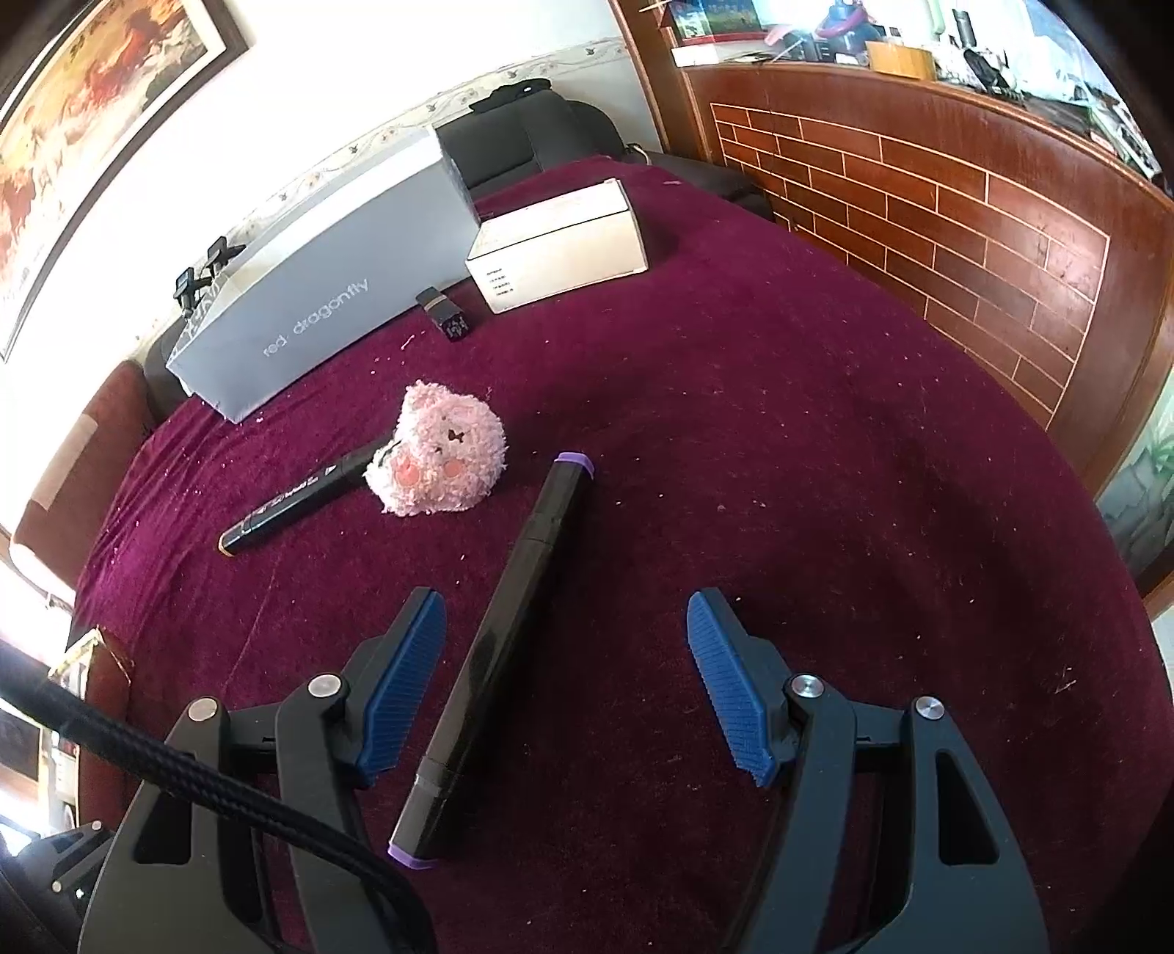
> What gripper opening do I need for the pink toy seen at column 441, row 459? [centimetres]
4.5cm
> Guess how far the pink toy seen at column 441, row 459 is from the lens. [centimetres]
The pink toy seen at column 441, row 459 sits about 16.0cm away.
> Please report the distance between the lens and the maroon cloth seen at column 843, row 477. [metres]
Maybe 0.127m.
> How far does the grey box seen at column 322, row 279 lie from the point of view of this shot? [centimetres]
I'd estimate 26.9cm.
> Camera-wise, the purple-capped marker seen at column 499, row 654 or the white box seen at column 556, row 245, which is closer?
The purple-capped marker is nearer.
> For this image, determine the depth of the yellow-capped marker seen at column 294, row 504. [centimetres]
Looks like 20.7cm.
